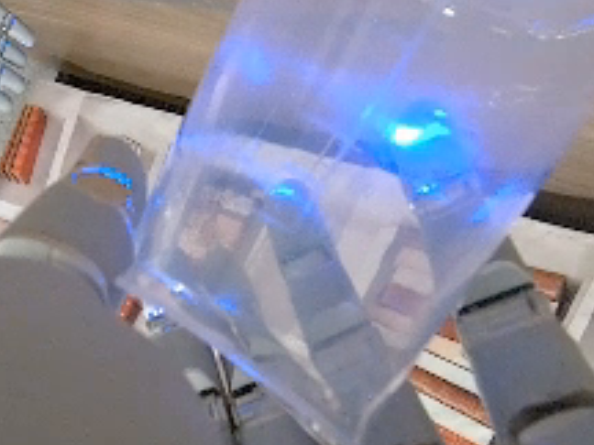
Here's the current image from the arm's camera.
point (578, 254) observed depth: 589 millimeters.
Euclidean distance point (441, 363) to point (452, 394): 28 millimeters.
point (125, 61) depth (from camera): 814 millimeters.
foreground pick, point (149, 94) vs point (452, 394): Point (452, 394).
